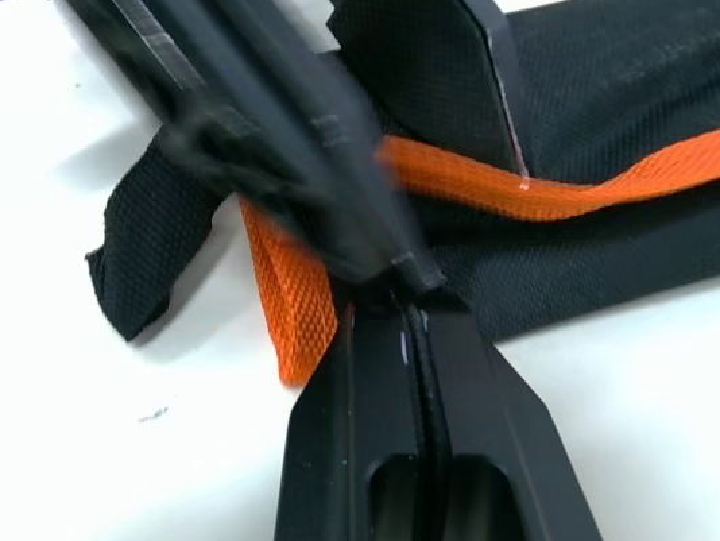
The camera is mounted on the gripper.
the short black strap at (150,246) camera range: 10 centimeters
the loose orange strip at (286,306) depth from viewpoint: 10 centimeters
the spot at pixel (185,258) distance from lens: 11 centimeters
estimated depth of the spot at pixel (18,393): 10 centimeters
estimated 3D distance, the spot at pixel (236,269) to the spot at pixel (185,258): 1 centimeter
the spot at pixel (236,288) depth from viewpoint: 11 centimeters
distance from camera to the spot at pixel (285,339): 10 centimeters
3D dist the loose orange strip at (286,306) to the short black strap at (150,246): 3 centimeters
